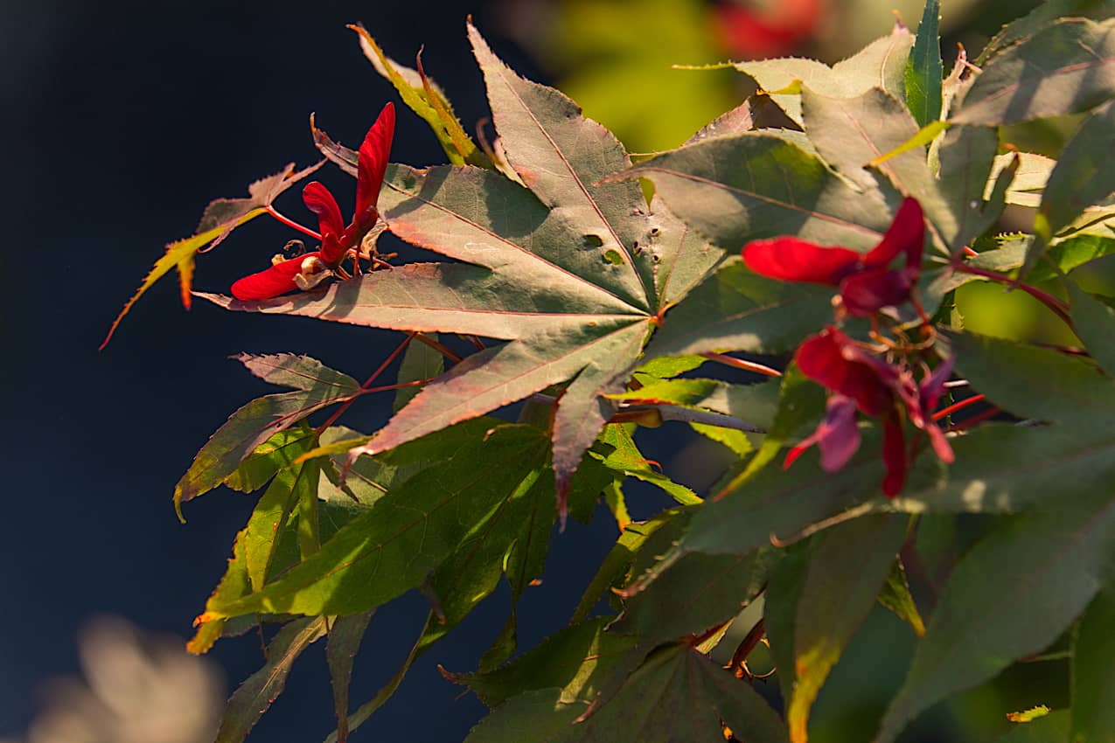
depth of the red stem at (1024, 287)
(Unit: mm) Number only. 188
depth of the large backlit leaf at (524, 268)
(Unit: mm) Number only. 214
The shadowed leaf at (405, 529) and the red stem at (1024, 287): distance? (Unit: mm) Number only. 95
Does the shadowed leaf at (405, 529) appear closer to the camera than the point at (1010, 559) in this picture? (Y/N) N.
Is the point at (1090, 576) more than 100mm from where the picture was taken? (Y/N) Y.
How far from the point at (1090, 576) is the large backlit leaf at (524, 268)? (Unit: mm) Number only. 90
